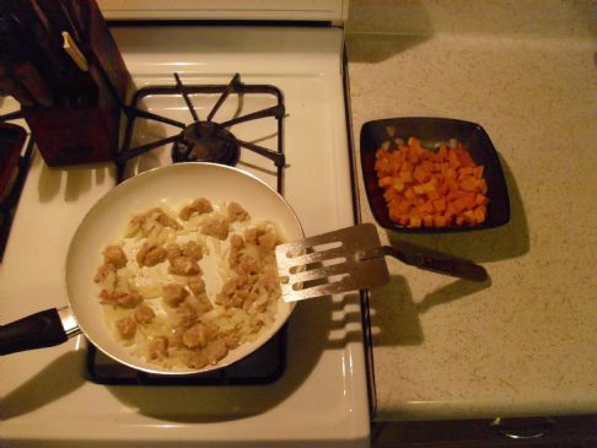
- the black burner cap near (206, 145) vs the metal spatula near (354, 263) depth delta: 0.138 m.
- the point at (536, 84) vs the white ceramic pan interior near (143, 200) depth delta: 0.143 m.
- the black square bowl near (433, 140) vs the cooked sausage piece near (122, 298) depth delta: 0.138 m.
